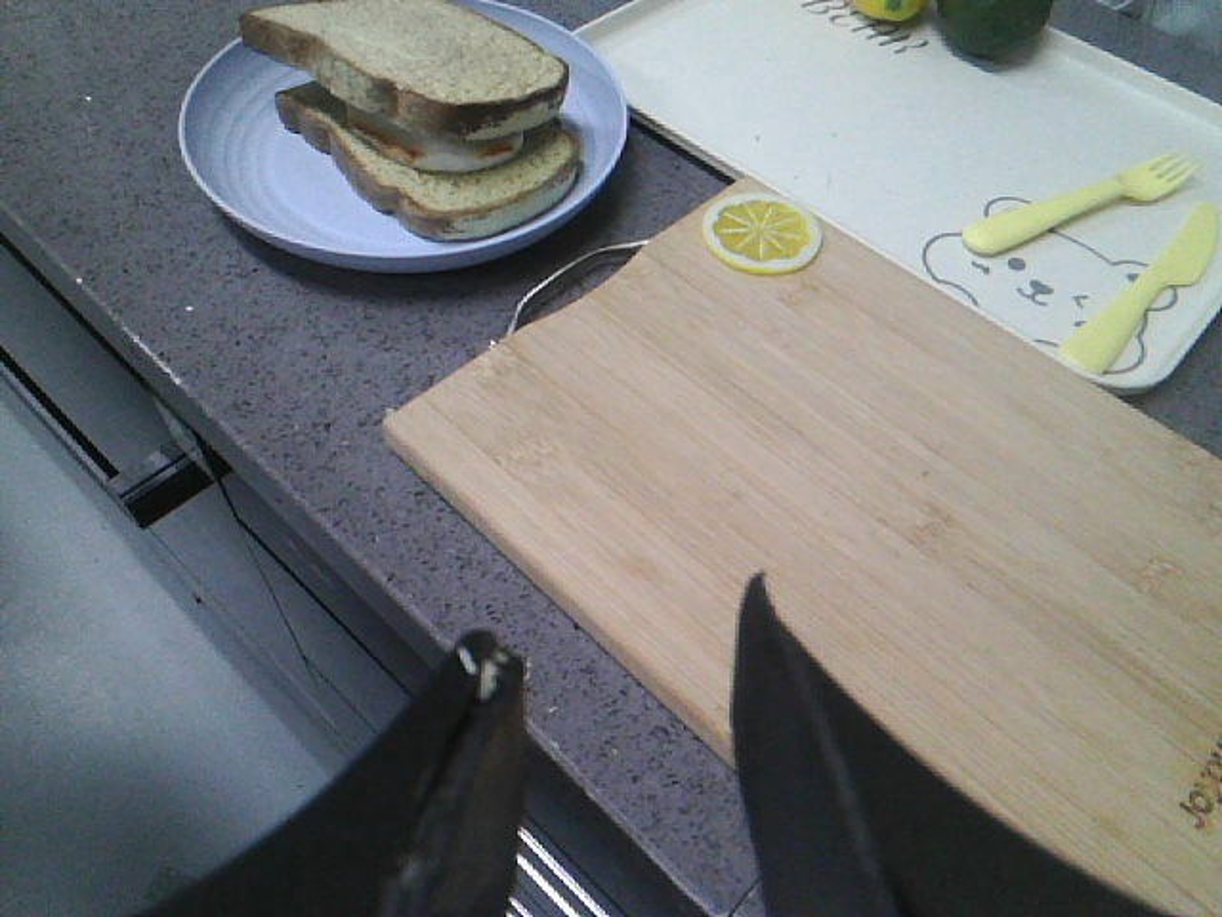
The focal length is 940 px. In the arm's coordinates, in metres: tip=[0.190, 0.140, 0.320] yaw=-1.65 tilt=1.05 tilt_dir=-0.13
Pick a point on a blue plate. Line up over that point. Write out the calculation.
Blue plate: at (260, 172)
Where the gripper would land: below the picture
Gap right in the picture ≈ -0.168 m
Gap up in the picture ≈ 0.367 m
Picture right, in the arm's axes = (cos(yaw), sin(yaw)) = (cos(-1.65), sin(-1.65)) = (-0.079, -0.997)
Picture up, in the arm's axes = (-sin(yaw), cos(yaw)) = (0.997, -0.079)
Move = gap right × picture right + gap up × picture up = -0.168 × (-0.079, -0.997) + 0.367 × (0.997, -0.079) = (0.379, 0.139) m
Goal = tip + move = (0.190, 0.140) + (0.379, 0.139) = (0.569, 0.279) m
Length of the move = √(0.379² + 0.139²) = 0.404 m
Lined up before the move (within 0.02 m)? 0.404 ≥ 0.02, so no
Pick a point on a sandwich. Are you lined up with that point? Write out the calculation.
Sandwich: at (430, 104)
Where the gripper would land: below the picture
Gap right in the picture ≈ -0.073 m
Gap up in the picture ≈ 0.338 m
Picture right, in the arm's axes = (cos(yaw), sin(yaw)) = (cos(-1.65), sin(-1.65)) = (-0.079, -0.997)
Picture up, in the arm's axes = (-sin(yaw), cos(yaw)) = (0.997, -0.079)
Move = gap right × picture right + gap up × picture up = -0.073 × (-0.079, -0.997) + 0.338 × (0.997, -0.079) = (0.343, 0.046) m
Goal = tip + move = (0.190, 0.140) + (0.343, 0.046) = (0.533, 0.186) m
Length of the move = √(0.343² + 0.046²) = 0.346 m
Lined up (within 0.02 m)? 0.346 ≥ 0.02, so no
